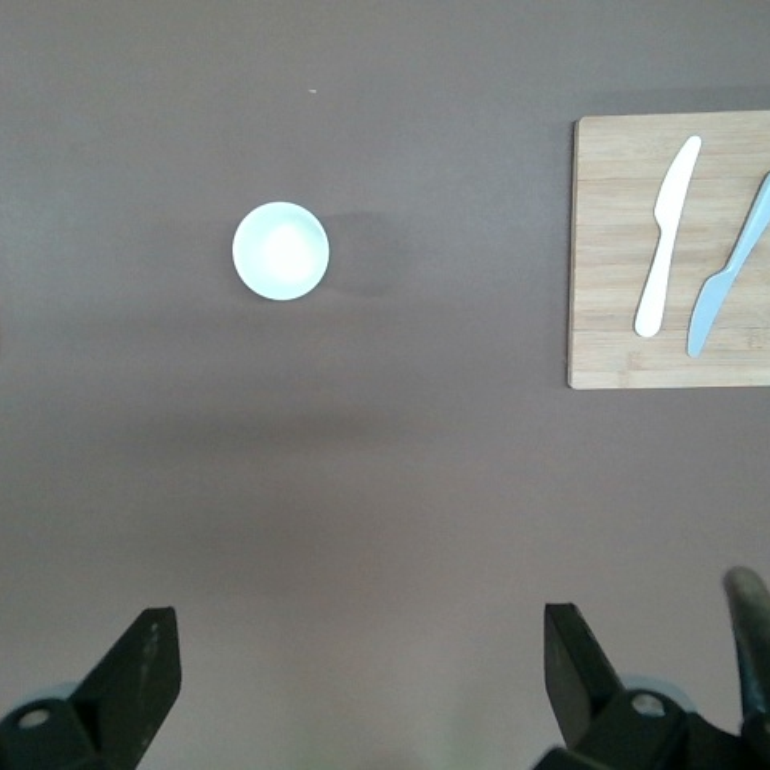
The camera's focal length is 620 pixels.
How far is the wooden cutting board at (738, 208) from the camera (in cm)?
54.2
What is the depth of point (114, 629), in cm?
66.3
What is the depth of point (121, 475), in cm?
62.3
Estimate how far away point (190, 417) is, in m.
0.61
